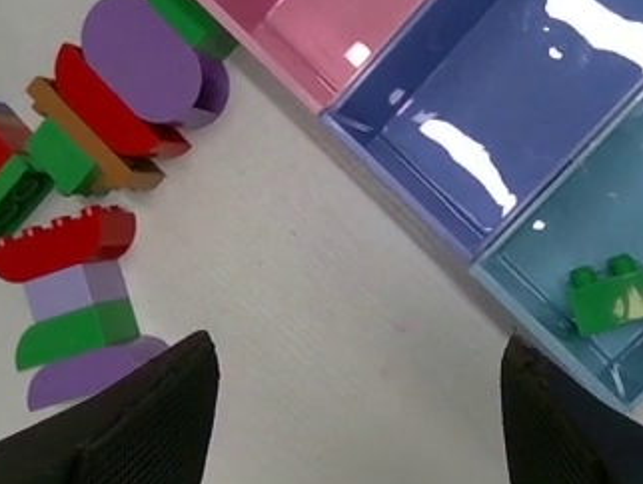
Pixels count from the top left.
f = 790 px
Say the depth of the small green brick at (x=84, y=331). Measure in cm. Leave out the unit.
35.1
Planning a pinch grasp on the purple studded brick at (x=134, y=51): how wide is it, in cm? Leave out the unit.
3.7
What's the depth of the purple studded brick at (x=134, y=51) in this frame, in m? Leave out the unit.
0.336
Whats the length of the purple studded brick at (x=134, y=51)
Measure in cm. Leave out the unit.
6.4
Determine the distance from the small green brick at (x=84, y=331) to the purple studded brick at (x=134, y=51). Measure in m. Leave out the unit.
0.126
